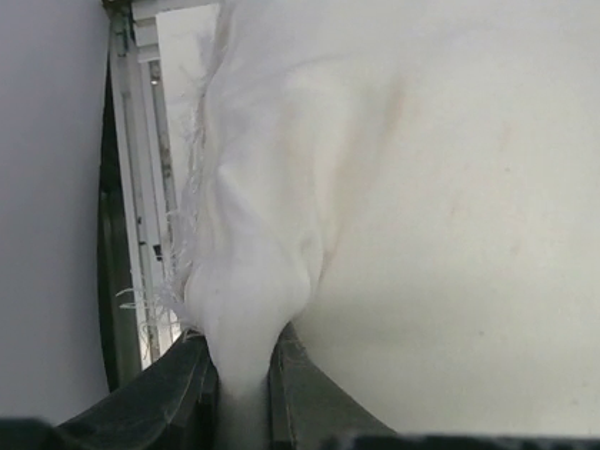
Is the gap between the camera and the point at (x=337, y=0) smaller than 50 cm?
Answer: yes
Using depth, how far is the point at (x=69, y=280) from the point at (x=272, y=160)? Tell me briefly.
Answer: About 37.4 cm.
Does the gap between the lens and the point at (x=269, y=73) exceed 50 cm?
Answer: no
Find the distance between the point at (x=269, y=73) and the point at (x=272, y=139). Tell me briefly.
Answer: The distance is about 3.1 cm.
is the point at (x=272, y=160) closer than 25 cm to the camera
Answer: yes
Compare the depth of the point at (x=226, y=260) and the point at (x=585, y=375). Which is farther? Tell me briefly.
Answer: The point at (x=585, y=375) is farther.
